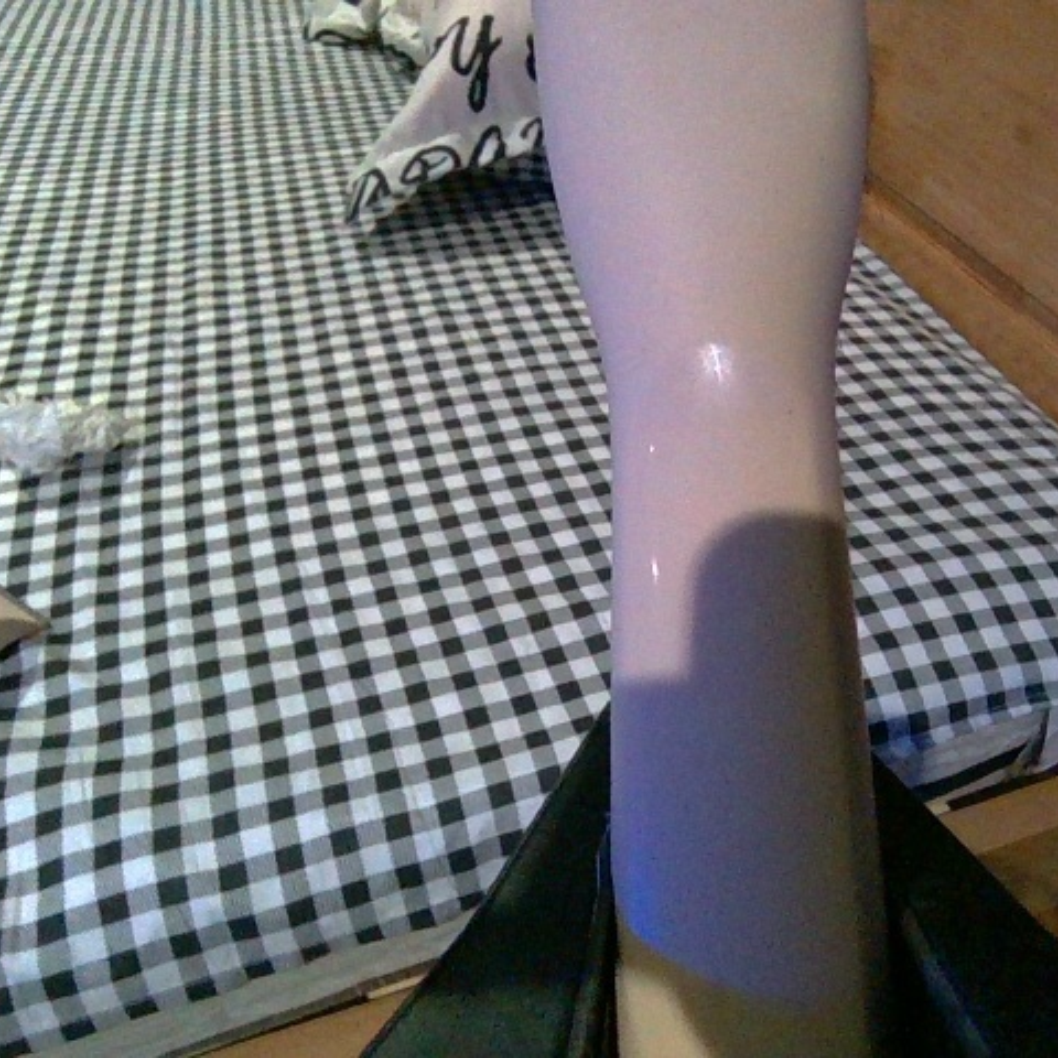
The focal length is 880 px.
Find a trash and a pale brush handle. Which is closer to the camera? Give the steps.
Trash: pixel (42, 426), depth ≈ 45.9 cm
Pale brush handle: pixel (710, 333), depth ≈ 8.3 cm
Depths: 8.3 < 45.9
Closer to the camera: pale brush handle
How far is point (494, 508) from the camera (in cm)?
48.1
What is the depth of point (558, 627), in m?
0.42
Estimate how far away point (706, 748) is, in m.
0.07
